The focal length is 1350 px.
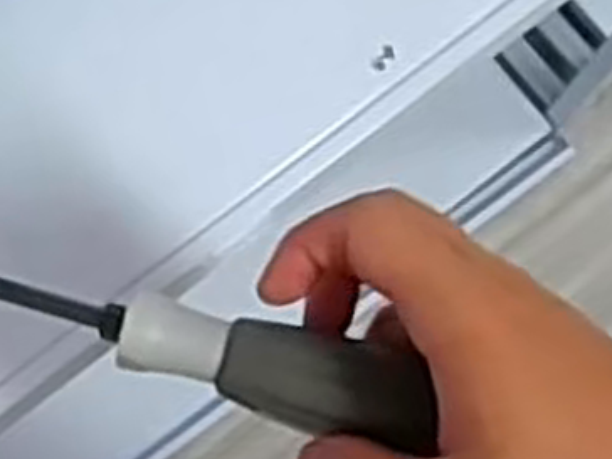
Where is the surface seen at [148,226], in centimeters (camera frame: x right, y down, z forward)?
(-6.9, -0.1, 58.8)

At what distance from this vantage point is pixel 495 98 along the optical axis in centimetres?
149.8

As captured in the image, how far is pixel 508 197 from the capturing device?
1536 millimetres

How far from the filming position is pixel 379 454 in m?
0.388

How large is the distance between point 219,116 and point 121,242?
74 mm

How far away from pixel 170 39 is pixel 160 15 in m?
0.012

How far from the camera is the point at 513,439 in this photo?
1.172 ft

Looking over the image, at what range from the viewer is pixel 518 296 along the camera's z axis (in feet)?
1.261

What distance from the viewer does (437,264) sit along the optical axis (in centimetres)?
38.2

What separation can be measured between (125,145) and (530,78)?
0.957 meters

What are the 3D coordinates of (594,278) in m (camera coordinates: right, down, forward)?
(0.336, 0.056, 1.621)

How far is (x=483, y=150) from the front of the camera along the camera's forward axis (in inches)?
59.54

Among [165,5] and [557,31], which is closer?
[165,5]

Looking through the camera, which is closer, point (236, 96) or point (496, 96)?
point (236, 96)

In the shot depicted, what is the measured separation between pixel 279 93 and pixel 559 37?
0.926 meters

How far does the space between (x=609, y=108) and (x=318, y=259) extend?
1.273m

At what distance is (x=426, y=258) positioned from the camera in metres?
0.383

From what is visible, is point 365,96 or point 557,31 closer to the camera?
point 365,96

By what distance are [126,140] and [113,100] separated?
2.0 centimetres

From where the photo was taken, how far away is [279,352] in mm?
410

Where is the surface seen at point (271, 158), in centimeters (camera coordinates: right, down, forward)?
(-1.5, -3.2, 60.4)
